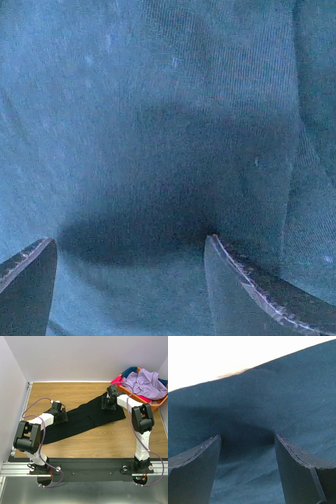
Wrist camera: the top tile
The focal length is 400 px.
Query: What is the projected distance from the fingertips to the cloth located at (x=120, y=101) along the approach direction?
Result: 0.028 meters
